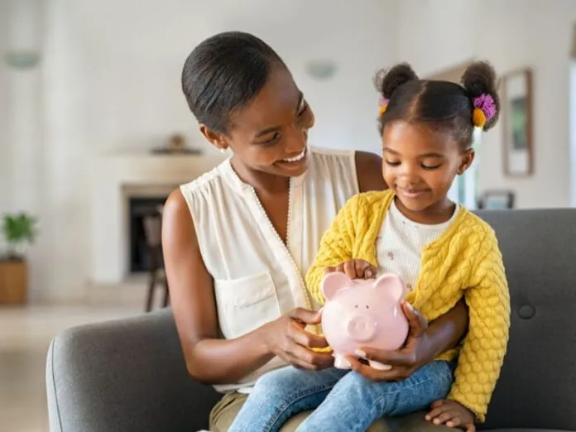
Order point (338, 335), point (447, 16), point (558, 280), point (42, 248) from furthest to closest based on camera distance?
1. point (42, 248)
2. point (447, 16)
3. point (558, 280)
4. point (338, 335)

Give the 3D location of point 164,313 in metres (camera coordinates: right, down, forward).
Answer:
(-0.26, 0.20, 1.82)

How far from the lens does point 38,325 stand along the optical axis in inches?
264

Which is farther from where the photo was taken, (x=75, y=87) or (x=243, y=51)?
(x=75, y=87)

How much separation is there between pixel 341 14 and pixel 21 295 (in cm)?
399

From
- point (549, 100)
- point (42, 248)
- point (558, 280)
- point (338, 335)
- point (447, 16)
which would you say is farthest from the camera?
point (42, 248)

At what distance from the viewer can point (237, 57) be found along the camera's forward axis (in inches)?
59.9

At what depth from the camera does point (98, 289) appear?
26.4 feet

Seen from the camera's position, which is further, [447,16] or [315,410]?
[447,16]

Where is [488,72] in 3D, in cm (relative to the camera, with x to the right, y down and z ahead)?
(34, -24, 147)

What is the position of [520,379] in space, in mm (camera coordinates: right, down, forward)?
(485, 340, 1806)

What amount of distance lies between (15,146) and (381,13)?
3696mm

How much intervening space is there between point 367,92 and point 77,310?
132 inches

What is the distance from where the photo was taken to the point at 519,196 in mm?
5797

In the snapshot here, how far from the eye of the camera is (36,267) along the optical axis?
8211 millimetres

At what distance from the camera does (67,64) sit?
812 cm

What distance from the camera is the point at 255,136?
152cm

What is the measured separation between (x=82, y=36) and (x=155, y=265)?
8.80ft

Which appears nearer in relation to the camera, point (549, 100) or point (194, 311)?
point (194, 311)

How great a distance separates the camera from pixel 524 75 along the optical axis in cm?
561

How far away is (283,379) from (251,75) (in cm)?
53

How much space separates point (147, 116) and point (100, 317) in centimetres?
203

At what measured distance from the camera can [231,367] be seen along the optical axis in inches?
59.7
